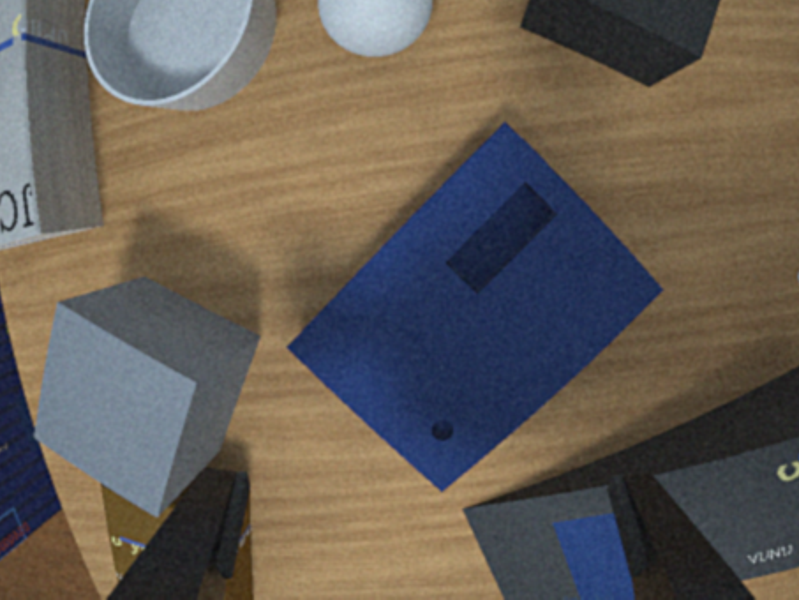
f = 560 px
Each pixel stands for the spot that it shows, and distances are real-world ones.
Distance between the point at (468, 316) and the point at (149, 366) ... 7 cm
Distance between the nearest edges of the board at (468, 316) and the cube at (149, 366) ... 1 cm
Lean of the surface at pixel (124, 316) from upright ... 0°
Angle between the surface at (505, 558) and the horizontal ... 20°
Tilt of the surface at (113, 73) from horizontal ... 87°
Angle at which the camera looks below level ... 77°
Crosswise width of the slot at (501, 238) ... 1 cm
